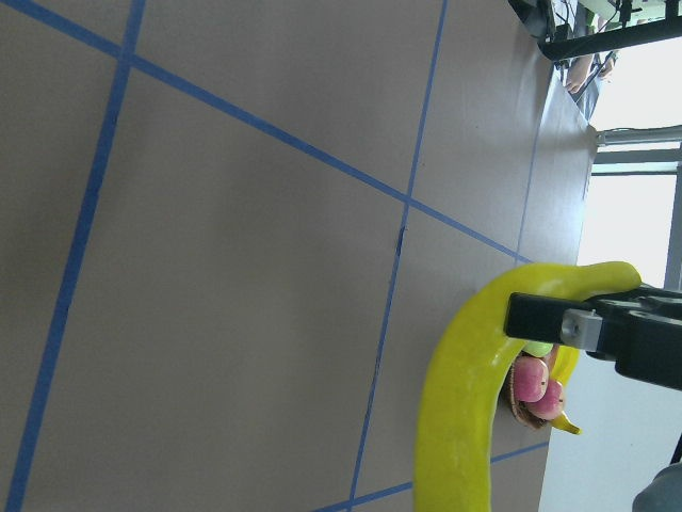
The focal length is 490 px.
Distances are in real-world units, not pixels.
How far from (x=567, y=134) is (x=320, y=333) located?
2.751ft

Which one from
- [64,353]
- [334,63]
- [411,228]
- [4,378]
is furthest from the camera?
[411,228]

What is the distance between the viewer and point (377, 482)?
2.166 ft

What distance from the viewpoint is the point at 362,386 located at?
61.6 cm

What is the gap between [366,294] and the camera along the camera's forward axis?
1.984ft

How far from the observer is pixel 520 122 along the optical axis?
904mm

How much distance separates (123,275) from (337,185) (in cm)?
25.4

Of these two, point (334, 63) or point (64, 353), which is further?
point (334, 63)

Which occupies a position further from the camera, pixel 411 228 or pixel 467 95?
pixel 467 95

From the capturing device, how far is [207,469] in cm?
45.0

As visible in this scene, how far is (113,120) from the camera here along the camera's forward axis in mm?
361

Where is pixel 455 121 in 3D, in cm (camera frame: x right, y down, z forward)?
(16.8, -20.2, 72.8)

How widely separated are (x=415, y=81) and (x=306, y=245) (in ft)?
0.924

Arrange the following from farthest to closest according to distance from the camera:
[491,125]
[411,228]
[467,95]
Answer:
1. [491,125]
2. [467,95]
3. [411,228]

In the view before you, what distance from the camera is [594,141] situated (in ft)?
4.088

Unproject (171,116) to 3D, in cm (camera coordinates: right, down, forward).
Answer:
(-13.5, -11.3, 39.4)

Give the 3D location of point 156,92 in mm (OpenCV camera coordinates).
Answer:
(-143, -129, 383)

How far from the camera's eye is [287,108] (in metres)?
0.484

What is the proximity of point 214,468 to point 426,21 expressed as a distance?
588 mm

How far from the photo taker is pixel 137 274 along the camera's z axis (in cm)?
38.5

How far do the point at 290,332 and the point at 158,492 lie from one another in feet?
0.608

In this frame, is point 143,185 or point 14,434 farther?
point 143,185

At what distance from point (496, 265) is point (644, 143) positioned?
616mm
